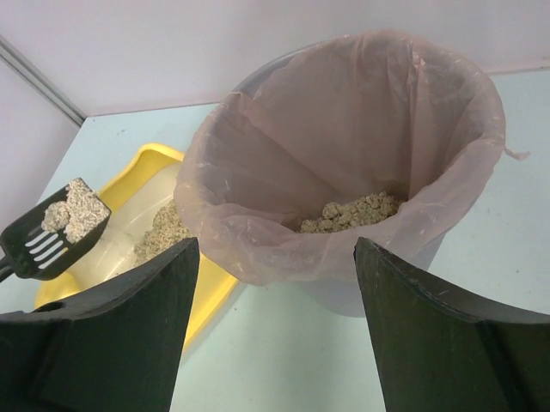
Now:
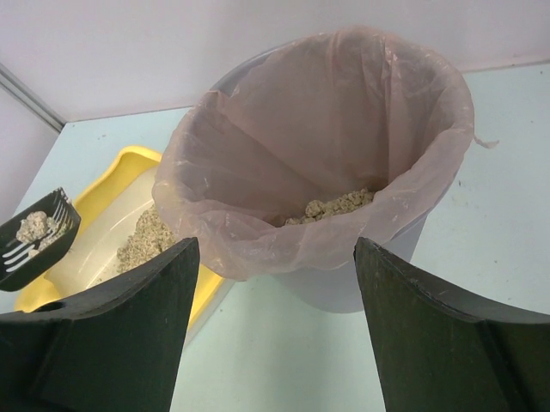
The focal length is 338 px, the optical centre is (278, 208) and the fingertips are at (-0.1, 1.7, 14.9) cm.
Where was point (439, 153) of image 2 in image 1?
[469, 165]
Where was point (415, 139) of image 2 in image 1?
[440, 146]
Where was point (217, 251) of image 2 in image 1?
[238, 256]
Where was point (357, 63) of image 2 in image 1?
[383, 67]
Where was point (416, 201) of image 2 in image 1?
[444, 215]
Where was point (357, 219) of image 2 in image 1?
[383, 232]
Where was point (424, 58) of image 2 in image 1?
[454, 64]
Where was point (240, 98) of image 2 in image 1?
[262, 100]
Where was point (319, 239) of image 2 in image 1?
[343, 250]
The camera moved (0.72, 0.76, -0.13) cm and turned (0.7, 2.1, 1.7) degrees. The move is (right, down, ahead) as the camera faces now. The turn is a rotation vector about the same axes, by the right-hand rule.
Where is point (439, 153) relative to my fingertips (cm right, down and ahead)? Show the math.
Same point in image 1: (469, 165)
Lens distortion: small
Corrected for the turn = (469, 165) rotated by (-0.7, -2.1, -1.7) degrees = (451, 165)
Disparity in x = 451 - 439 = 12 px
Pixels from centre = 451 - 278 = 173 px
Depth = (focal length * move right - pixels from centre * move ahead) / disparity = (338 * 0.72 - 173 * (-0.13)) / 12 = (243.36 - (-22.49)) / 12 = 265.85 / 12 = 22.2 cm
Right of the camera: about 10.7 cm
Down from the camera: about -3.7 cm
Offset = (right, down, depth) - fingertips = (10.7, -3.7, 22.2) - (-0.1, 1.7, 14.9) = (10.8, -5.4, 7.3) cm
Between the fingers? no
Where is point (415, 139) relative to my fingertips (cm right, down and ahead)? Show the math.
Same point in image 1: (440, 146)
Lens distortion: small
Corrected for the turn = (440, 146) rotated by (-0.7, -2.1, -1.7) degrees = (423, 147)
Disparity in x = 423 - 415 = 8 px, too small to triangulate
Depth by eye: about 32.0 cm
Right of the camera = (x - centre x) * depth / focal length = (415 - 278) * 32.0 / 338 = 13.0 cm
Down from the camera = (y - centre y) * depth / focal length = (139 - 208) * 32.0 / 338 = -6.5 cm
Offset = (right, down, depth) - fingertips = (13.0, -6.5, 32.0) - (-0.1, 1.7, 14.9) = (13.1, -8.2, 17.1) cm
Between the fingers? no
